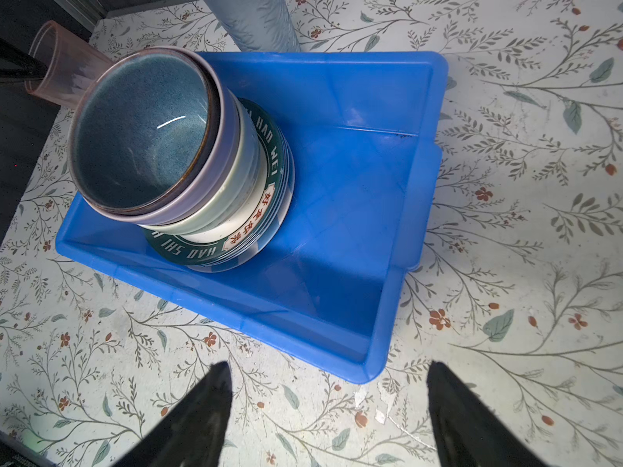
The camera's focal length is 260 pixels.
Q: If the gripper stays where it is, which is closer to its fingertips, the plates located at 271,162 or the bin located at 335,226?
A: the bin
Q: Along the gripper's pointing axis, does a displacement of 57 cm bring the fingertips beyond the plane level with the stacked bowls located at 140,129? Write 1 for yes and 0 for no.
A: 1
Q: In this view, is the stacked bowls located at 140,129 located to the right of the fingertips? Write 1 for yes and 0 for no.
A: 0
